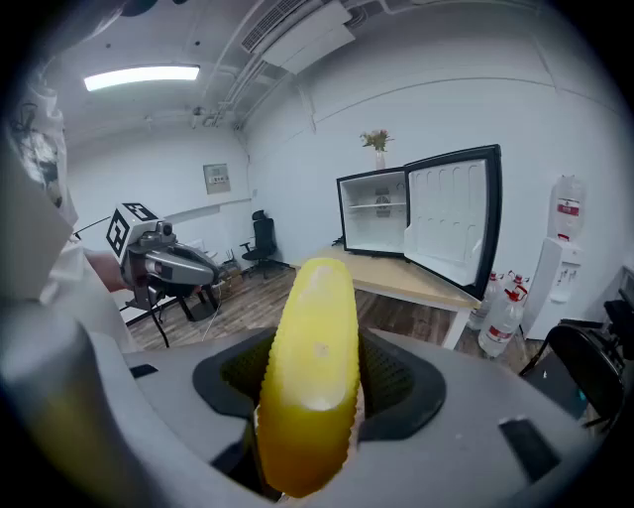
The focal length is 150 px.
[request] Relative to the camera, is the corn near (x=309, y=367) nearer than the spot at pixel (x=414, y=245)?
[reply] Yep
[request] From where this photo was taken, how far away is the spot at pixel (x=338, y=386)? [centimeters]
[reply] Roughly 7.3 cm.
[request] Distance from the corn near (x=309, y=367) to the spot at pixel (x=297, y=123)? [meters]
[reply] Around 2.493 m.
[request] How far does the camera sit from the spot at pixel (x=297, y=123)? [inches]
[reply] 65.9 in or so.
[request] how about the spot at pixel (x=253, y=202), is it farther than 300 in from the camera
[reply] Nope
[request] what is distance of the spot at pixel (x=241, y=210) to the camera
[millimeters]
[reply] It's roughly 2815 mm from the lens.
